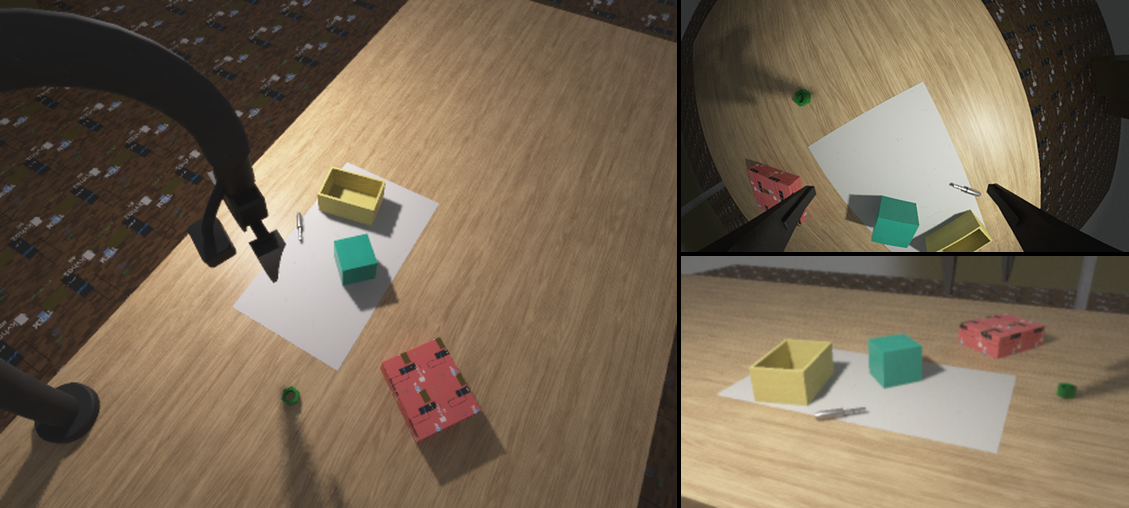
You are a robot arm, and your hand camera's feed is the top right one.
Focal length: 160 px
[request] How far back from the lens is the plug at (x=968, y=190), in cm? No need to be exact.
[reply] 26
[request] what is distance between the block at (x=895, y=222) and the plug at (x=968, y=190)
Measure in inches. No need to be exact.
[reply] 6
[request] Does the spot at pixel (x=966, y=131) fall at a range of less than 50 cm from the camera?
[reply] Yes
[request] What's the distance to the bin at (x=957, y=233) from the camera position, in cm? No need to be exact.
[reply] 25
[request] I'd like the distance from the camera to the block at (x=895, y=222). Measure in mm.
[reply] 211
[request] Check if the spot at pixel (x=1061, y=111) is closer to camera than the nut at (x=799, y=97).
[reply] No
